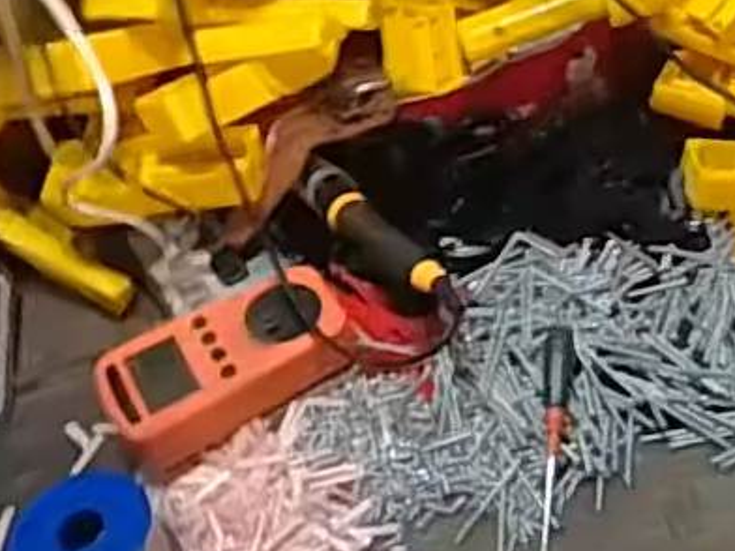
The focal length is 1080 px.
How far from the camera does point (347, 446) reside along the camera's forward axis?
60.6 centimetres

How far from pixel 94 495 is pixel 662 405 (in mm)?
295

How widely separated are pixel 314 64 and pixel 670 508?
334mm

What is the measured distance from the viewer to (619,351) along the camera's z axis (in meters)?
0.60

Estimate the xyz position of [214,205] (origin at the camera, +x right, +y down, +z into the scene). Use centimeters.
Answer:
(-8.5, -4.1, 67.1)

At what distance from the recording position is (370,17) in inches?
26.83

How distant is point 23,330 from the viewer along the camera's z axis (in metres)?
0.73

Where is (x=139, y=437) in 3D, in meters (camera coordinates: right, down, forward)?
(-0.111, 0.083, 0.588)

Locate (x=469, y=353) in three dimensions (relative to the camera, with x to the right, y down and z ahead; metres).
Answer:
(0.060, 0.045, 0.622)

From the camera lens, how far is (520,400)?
1.976ft

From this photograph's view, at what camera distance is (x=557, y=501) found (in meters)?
0.57

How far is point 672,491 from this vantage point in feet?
1.85

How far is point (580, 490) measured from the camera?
0.57 m

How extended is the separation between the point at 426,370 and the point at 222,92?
0.648ft

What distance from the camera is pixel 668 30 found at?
72.7 centimetres
